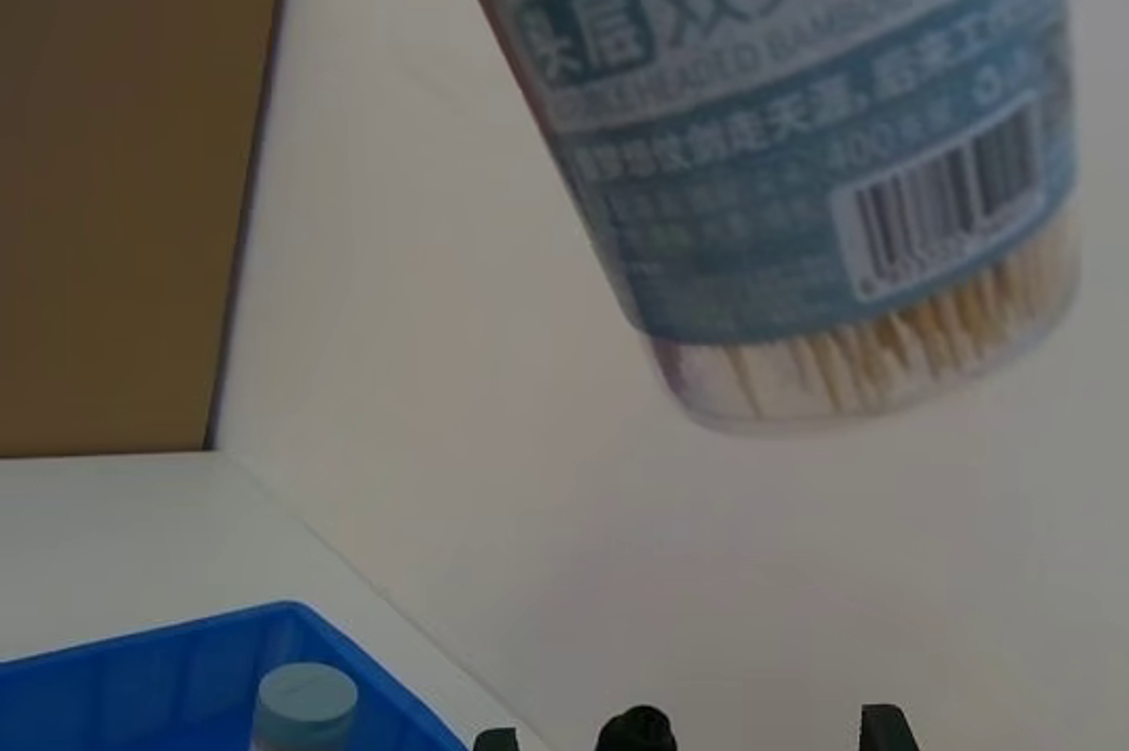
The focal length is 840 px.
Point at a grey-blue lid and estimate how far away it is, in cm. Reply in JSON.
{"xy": [304, 705], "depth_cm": 43.0}
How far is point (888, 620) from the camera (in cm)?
44.4
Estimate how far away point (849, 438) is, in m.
0.448
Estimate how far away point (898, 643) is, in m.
0.441
